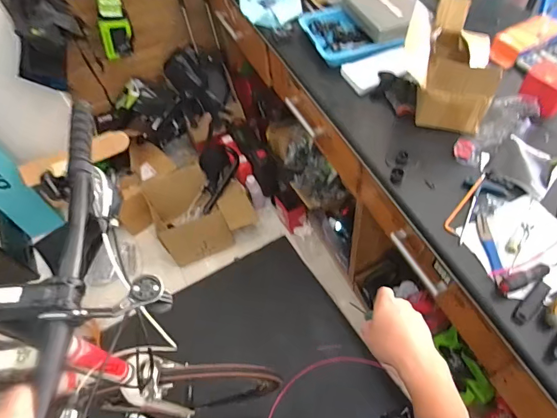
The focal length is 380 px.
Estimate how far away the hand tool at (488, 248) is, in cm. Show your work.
Opposite edges: (478, 213), (501, 279)
Actual size across the view ≈ 13.6 cm
Apparent size = √((501 − 478)² + (279 − 213)²) = 70 px
Depth = focal length × actual size / apparent size = 380 × 13.6 / 70 = 73.8 cm
